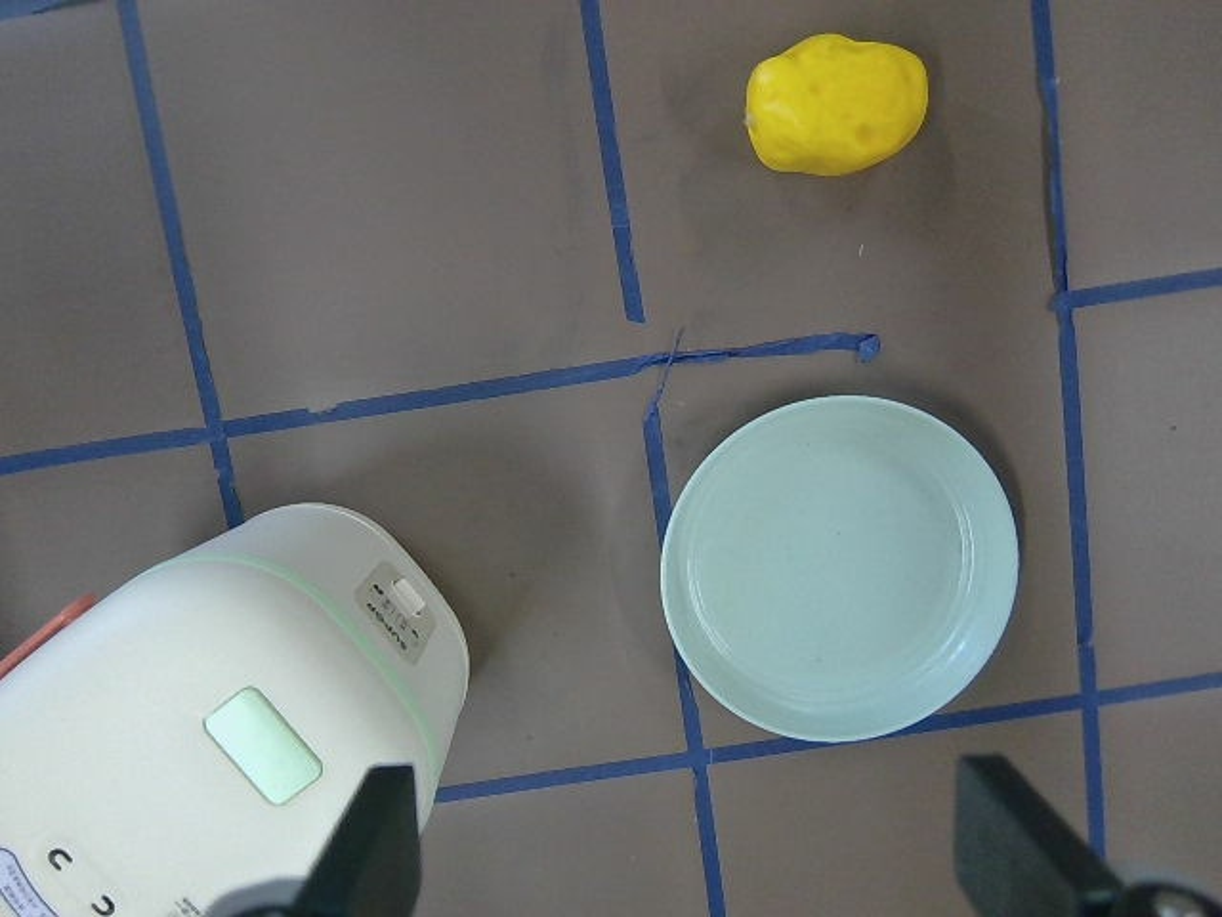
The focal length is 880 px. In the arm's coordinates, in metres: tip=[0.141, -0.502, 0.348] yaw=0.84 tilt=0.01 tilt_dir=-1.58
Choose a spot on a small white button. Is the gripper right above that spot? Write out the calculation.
Small white button: at (405, 600)
Spot straight below the gripper: (643, 499)
Offset right in the picture: about -0.118 m
Offset up in the picture: about -0.036 m
Picture right, in the arm's axes = (cos(yaw), sin(yaw)) = (cos(0.84), sin(0.84)) = (0.667, 0.745)
Picture up, in the arm's axes = (-sin(yaw), cos(yaw)) = (-0.745, 0.667)
Move = offset right * picture right + offset up * picture up = -0.118 * (0.667, 0.745) + (-0.036) * (-0.745, 0.667) = (-0.052, -0.112) m
Target = tip + move = (0.141, -0.502) + (-0.052, -0.112) = (0.089, -0.614) m
Distance to move = sqrt((-0.052)^2 + (-0.112)^2) = 0.123 m
Lined up (within 0.02 m)? 0.123 >= 0.02, so no
